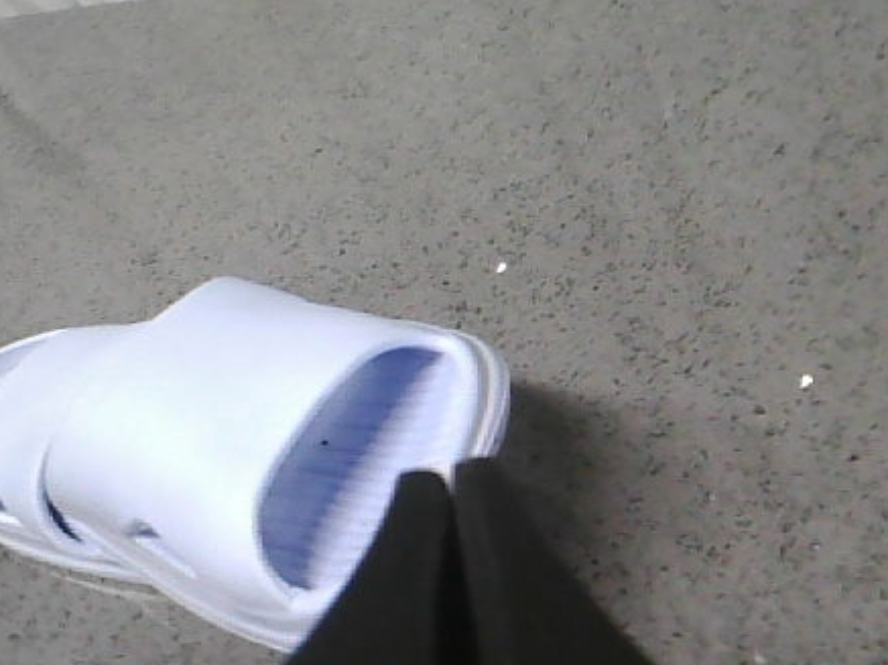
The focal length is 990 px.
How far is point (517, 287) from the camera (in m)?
0.38
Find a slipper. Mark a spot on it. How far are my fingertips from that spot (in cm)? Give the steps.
Where the fingertips would meet: at (458, 538), depth ≈ 11.7 cm
Slipper: at (212, 450), depth ≈ 25.8 cm
Forward = object depth − fingertip depth = 25.8 − 11.7 = 14.1 cm
Right of the fingertips ≈ -6.3 cm
Down from the fingertips ≈ 1.5 cm
Distance = √(forward² + right² + down²) = √(14.1² + (-6.3)² + 1.5²) = 15.5 cm
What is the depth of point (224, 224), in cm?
49.7
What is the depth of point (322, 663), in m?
0.07
